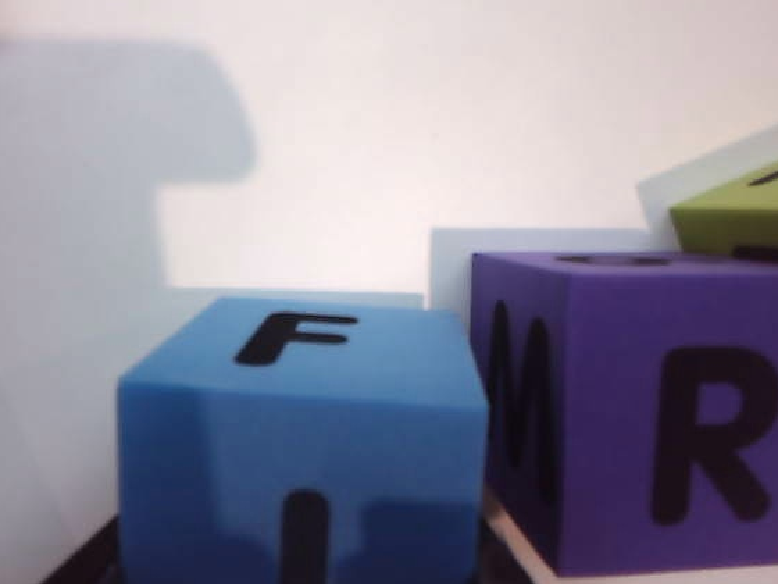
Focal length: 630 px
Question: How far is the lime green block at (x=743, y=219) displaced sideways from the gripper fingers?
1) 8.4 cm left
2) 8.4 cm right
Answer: 2

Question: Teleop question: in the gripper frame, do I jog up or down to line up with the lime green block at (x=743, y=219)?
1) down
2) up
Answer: 2

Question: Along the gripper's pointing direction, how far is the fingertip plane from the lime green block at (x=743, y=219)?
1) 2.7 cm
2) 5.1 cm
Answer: 2

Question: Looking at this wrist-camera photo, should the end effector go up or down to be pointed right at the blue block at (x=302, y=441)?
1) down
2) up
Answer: 2

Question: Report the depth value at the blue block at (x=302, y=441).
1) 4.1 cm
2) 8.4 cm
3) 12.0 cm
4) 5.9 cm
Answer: 2

